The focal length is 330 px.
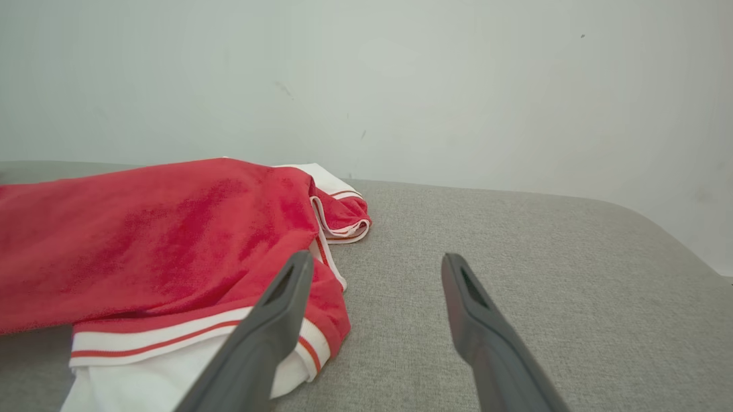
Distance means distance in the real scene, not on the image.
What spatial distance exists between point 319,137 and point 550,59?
457 mm

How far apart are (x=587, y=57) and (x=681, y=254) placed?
383mm

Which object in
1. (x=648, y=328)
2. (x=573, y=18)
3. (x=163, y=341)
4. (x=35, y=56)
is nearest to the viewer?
(x=163, y=341)

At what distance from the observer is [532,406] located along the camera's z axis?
60 mm

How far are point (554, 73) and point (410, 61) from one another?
0.26 metres

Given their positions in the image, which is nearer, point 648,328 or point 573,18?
point 648,328

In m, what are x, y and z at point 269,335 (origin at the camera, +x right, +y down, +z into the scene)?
(-0.023, 0.031, 0.078)

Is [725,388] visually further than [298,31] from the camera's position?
No

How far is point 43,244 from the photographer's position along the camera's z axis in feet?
0.65

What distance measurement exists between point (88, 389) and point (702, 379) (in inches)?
14.33

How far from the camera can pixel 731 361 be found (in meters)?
0.21

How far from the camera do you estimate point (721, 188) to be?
62.4cm

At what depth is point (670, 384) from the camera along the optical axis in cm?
19.1

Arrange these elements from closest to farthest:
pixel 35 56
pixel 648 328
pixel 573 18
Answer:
1. pixel 648 328
2. pixel 573 18
3. pixel 35 56

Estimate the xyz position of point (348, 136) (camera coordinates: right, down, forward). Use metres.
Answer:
(-0.037, -0.144, 0.685)

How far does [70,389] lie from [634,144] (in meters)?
0.84

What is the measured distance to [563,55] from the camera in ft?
1.84

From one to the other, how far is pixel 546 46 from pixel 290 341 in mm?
659

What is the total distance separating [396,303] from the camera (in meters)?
0.23

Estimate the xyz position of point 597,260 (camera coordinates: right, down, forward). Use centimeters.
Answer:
(22.5, 5.3, 30.6)

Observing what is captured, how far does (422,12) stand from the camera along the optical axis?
0.56 meters

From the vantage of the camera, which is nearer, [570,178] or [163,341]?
[163,341]

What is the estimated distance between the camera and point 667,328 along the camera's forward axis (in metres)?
0.23
